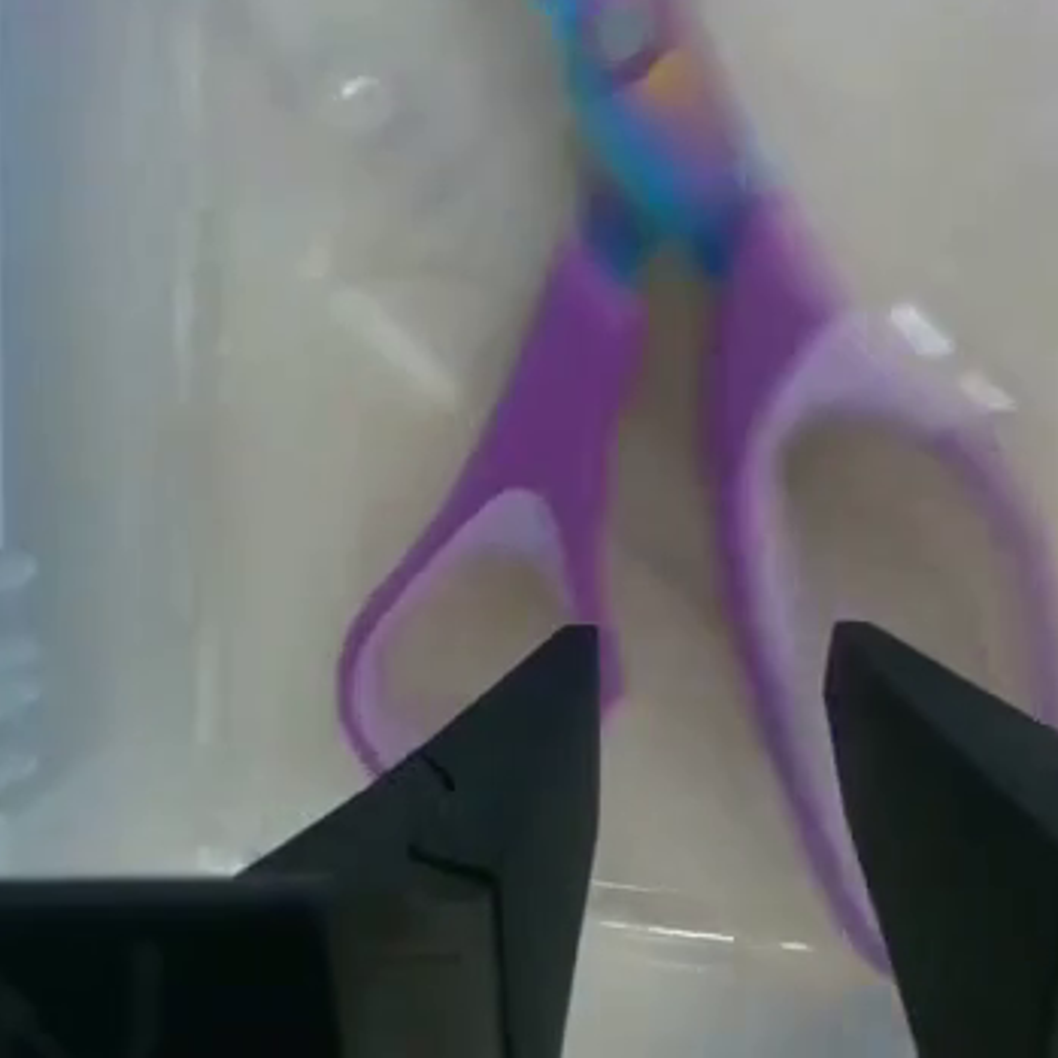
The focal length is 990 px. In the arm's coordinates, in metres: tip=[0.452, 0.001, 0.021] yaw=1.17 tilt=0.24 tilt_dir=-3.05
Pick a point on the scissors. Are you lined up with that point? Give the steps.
Scissors: at (680, 192)
Where the gripper would land: (747, 620)
Offset right in the picture ≈ -0.009 m
Offset up in the picture ≈ 0.056 m
Picture right, in the arm's axes = (cos(yaw), sin(yaw)) = (cos(1.17), sin(1.17)) = (0.390, 0.921)
Picture up, in the arm's axes = (-sin(yaw), cos(yaw)) = (-0.921, 0.390)
Move = offset right * picture right + offset up * picture up = -0.009 * (0.390, 0.921) + 0.056 * (-0.921, 0.390) = (-0.055, 0.014) m
New position = tip + move = (0.452, 0.001) + (-0.055, 0.014) = (0.397, 0.015) m
Distance to move = sqrt((-0.055)^2 + 0.014^2) = 0.057 m
Lined up (within 0.02 m)? 0.057 >= 0.02, so no
